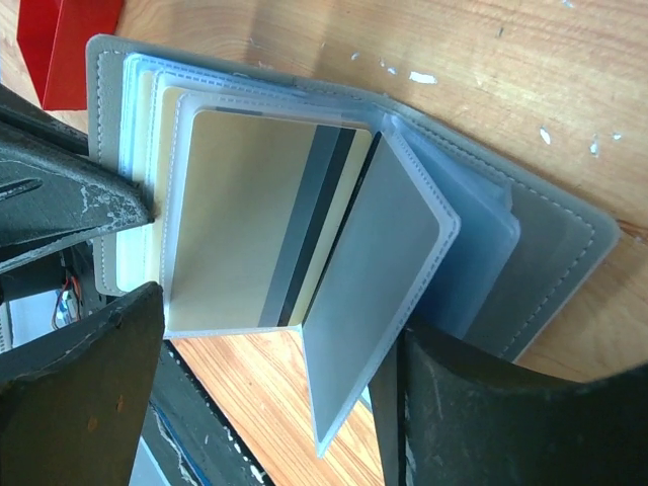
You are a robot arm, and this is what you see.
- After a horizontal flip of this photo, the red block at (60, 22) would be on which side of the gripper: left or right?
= right
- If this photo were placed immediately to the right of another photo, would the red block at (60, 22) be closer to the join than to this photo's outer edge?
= yes
